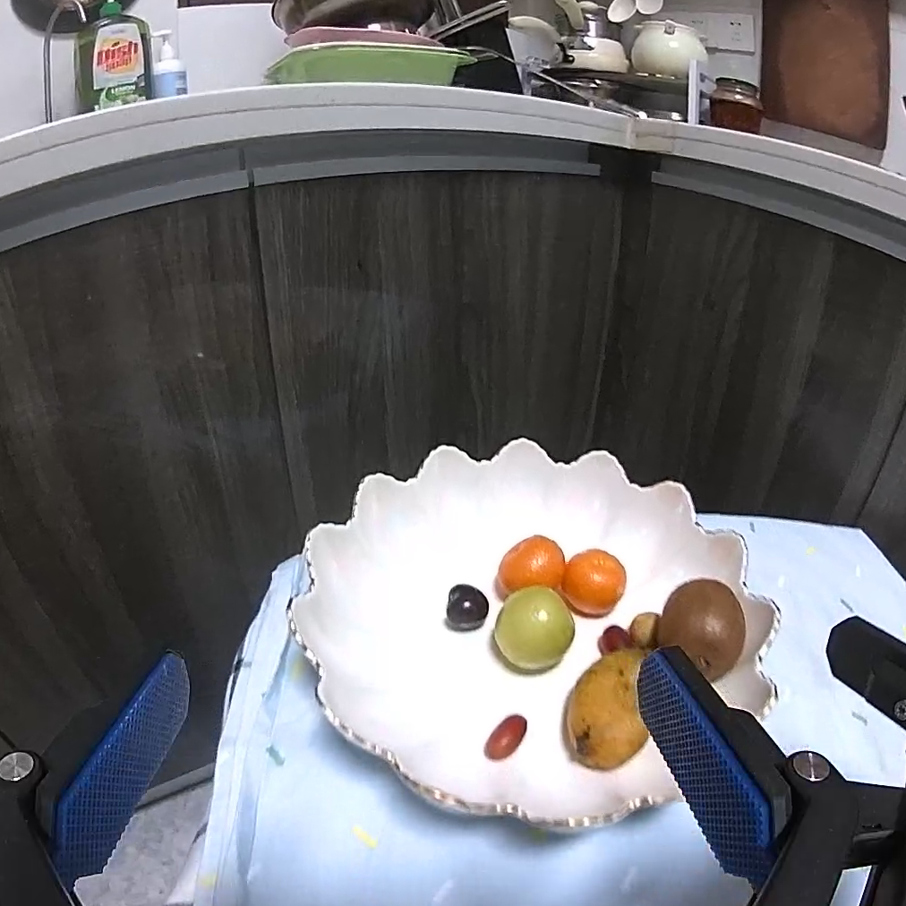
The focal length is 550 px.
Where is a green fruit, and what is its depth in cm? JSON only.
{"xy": [535, 622], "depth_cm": 30.0}
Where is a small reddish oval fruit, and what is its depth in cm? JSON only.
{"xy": [510, 731], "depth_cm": 27.2}
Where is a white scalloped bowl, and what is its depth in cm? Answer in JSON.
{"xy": [416, 691], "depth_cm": 30.8}
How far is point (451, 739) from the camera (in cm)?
28.0
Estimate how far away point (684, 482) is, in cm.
63.6
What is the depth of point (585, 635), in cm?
34.0
